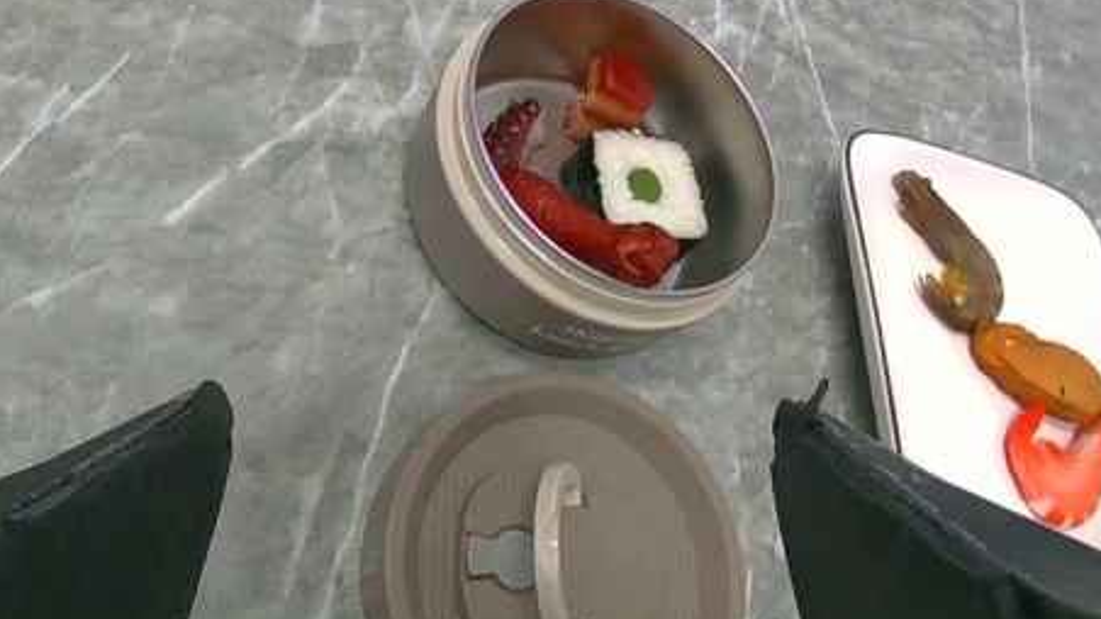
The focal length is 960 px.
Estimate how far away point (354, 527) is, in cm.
26.7
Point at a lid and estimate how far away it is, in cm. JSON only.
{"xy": [551, 566], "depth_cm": 24.6}
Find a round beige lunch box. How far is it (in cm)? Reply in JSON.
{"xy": [524, 286], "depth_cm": 27.3}
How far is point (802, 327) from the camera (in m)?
0.372
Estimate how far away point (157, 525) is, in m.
0.123
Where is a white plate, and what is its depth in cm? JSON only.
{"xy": [941, 413], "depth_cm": 37.4}
